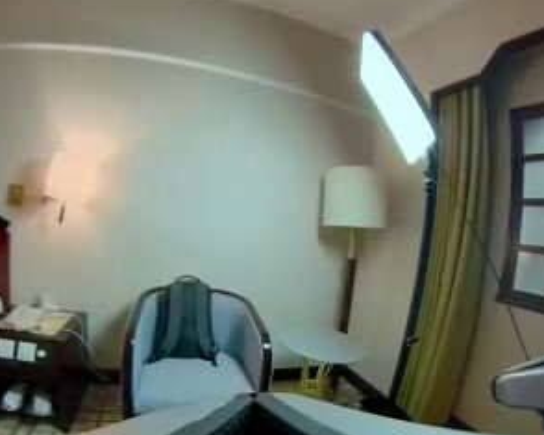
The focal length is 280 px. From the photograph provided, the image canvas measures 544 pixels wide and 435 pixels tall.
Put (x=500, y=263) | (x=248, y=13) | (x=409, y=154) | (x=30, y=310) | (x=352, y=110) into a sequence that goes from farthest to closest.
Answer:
(x=352, y=110)
(x=248, y=13)
(x=500, y=263)
(x=30, y=310)
(x=409, y=154)

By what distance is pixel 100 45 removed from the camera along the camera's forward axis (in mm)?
1532

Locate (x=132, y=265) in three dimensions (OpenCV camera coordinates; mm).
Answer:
(-868, 288, 1598)

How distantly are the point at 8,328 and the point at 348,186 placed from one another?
2.060 m

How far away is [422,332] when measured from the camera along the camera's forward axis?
1.605m

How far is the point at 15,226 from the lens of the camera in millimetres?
1329

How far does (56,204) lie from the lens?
56.40 inches

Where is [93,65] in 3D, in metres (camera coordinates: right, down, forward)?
(-1.124, -1.013, 1.519)

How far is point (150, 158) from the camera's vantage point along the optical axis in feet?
5.426

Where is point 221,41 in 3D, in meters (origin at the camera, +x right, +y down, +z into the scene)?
(-0.342, -1.259, 1.833)

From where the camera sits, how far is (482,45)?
1429 mm

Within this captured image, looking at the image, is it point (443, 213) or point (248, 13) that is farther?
point (248, 13)

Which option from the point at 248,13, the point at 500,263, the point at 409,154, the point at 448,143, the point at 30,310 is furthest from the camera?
the point at 248,13

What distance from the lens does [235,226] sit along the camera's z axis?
6.075 ft

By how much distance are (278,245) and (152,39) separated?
1.667 metres

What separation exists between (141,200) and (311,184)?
3.897ft

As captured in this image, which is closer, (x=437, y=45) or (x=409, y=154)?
(x=409, y=154)

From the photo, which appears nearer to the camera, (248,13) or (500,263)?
(500,263)

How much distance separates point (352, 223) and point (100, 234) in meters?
1.546

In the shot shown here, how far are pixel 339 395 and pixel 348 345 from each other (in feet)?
2.176

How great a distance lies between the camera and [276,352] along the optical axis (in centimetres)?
193.3

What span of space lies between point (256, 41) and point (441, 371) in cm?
255.1

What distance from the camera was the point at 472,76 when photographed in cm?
145.7
